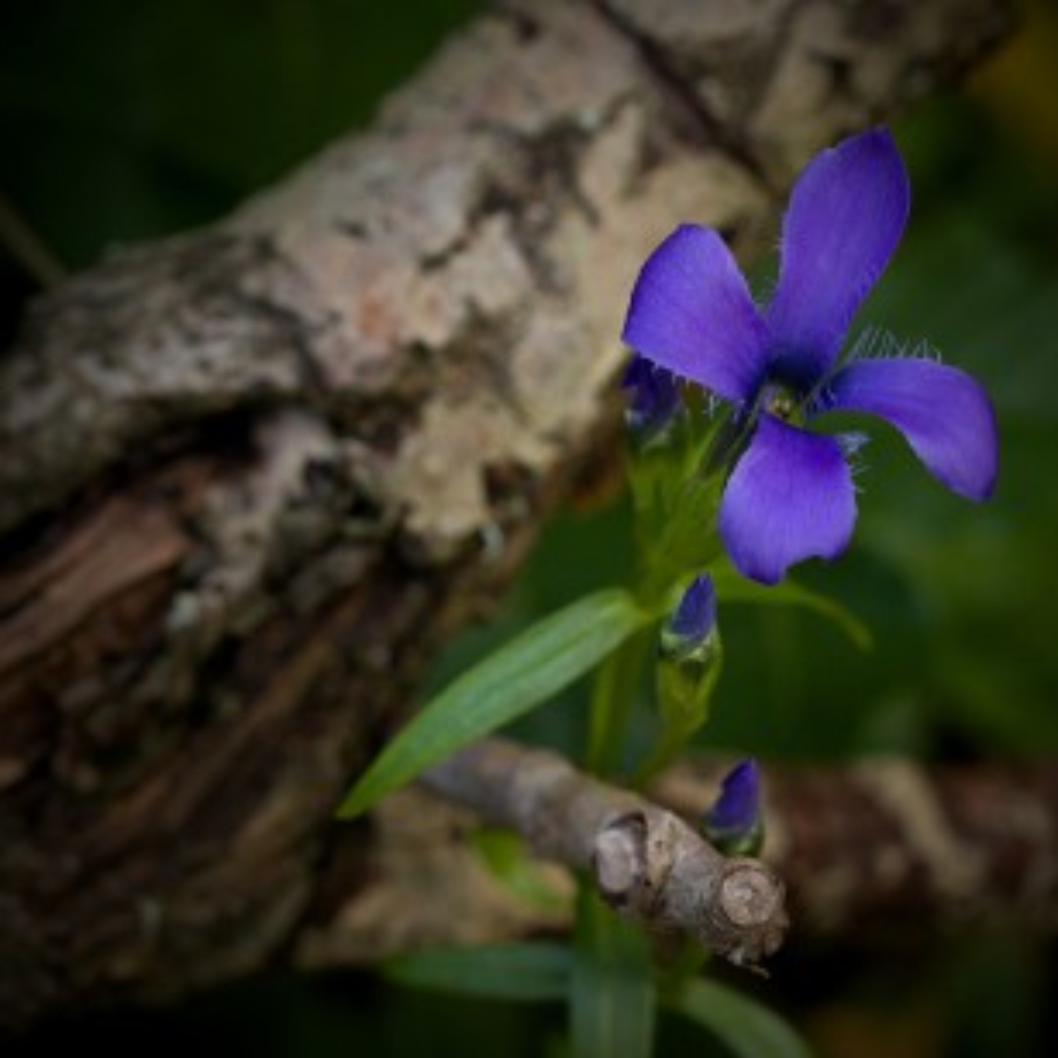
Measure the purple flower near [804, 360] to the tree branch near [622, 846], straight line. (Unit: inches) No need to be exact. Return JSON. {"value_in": 2}
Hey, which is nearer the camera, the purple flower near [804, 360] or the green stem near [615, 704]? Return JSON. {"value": "purple flower"}
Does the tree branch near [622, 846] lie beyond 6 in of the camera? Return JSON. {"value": true}
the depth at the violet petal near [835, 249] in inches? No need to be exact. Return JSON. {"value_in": 9}
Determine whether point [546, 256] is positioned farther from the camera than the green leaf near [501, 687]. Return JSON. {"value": true}
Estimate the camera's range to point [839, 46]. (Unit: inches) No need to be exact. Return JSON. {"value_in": 12}
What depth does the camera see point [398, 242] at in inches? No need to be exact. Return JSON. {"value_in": 11}
